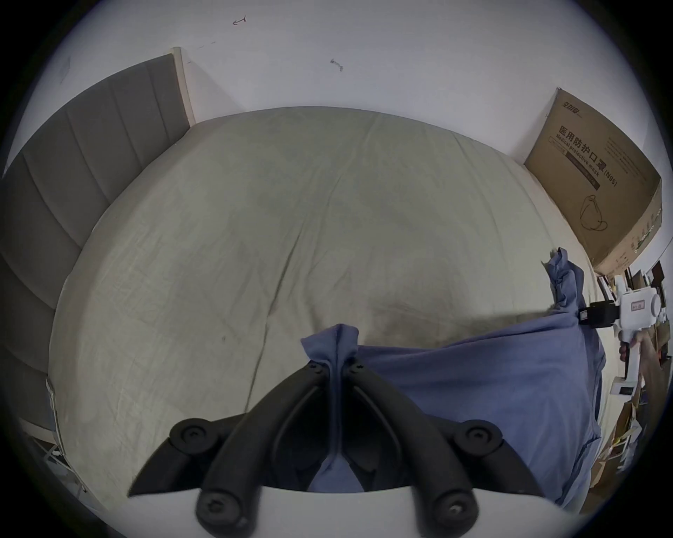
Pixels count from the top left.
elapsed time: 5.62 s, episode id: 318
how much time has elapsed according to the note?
the elapsed time is 5.62 s.
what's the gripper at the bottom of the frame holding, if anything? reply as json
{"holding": "blue fabric"}
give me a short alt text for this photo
fisheye view of a bed with blue fabric stretched between two grippers.
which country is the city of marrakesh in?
marrakesh is in morocco.
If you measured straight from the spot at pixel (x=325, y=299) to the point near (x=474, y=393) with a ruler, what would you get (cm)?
16.8 centimeters
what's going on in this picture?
a black gripper is pinching one end of a blue cloth over a bed with a pale sheet, while another handheld gripper device on the right holds the other side of the cloth.
